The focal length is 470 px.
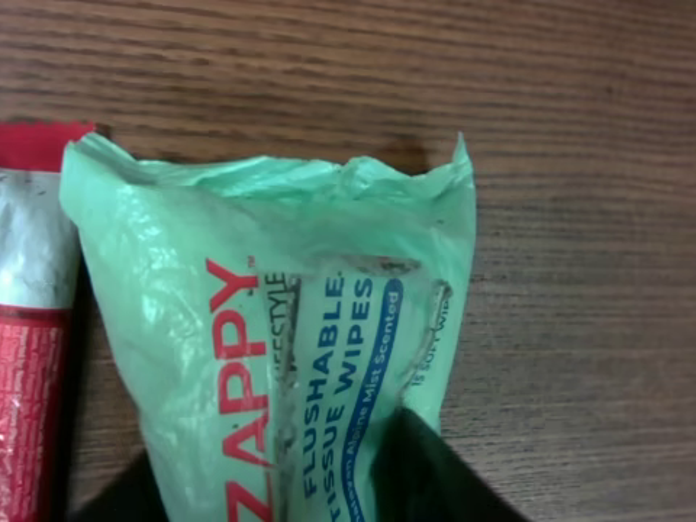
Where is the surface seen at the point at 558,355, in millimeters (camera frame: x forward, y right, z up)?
(129, 55, -25)

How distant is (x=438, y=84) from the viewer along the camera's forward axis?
111mm

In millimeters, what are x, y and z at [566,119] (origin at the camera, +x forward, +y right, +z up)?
(124, 54, 36)

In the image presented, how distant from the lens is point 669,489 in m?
0.147

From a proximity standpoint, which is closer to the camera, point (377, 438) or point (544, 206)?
point (377, 438)

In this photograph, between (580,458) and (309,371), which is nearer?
(309,371)

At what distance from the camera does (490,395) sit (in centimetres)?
12.3

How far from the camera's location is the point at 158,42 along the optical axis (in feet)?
0.292

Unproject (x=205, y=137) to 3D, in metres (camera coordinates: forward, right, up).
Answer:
(0.094, -0.029, 0.025)

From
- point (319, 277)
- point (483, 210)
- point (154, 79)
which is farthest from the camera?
point (483, 210)

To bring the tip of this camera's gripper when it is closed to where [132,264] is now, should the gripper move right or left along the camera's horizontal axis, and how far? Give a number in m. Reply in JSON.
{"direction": "left", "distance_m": 0.020}

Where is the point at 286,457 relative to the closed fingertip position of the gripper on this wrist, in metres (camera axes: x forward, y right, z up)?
(-0.027, 0.002, 0.006)

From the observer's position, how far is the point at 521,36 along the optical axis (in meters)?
0.118

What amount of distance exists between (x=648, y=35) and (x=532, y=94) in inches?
1.56

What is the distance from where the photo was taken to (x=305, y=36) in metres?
0.099

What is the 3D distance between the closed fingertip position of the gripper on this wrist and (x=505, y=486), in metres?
0.065

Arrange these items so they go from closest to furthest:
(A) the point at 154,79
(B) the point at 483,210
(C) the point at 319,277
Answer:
(C) the point at 319,277
(A) the point at 154,79
(B) the point at 483,210

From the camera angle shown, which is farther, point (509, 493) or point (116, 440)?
point (509, 493)

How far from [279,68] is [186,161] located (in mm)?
28

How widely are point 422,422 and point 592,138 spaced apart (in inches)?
3.49

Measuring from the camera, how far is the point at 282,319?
65 mm

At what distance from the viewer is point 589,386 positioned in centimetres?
13.3

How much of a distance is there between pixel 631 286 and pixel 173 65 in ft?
0.422

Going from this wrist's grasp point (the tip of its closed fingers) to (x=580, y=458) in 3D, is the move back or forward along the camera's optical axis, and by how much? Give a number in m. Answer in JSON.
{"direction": "forward", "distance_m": 0.040}

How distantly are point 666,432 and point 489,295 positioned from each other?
73mm

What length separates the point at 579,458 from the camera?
134 millimetres

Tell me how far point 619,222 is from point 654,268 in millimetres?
18
